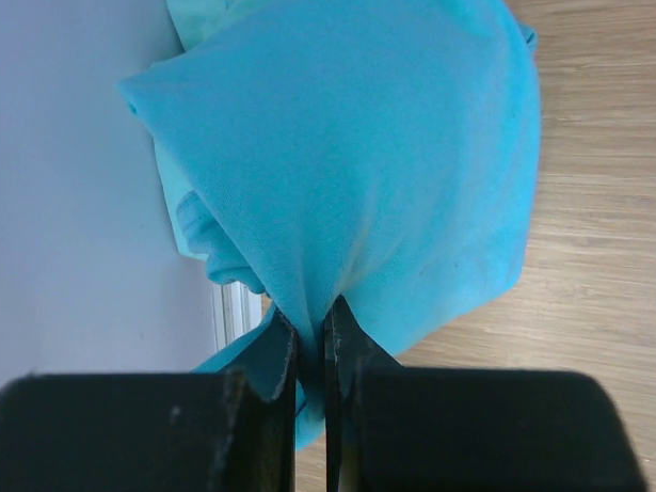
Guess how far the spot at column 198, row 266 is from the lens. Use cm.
approximately 40.2 cm
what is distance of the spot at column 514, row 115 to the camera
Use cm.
approximately 21.8 cm
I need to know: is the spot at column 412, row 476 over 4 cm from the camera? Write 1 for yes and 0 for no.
0
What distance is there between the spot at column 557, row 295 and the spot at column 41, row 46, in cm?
approximately 35.2 cm
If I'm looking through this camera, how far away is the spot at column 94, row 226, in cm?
approximately 28.4 cm
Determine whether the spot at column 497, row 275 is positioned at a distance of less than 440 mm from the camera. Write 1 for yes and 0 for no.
1
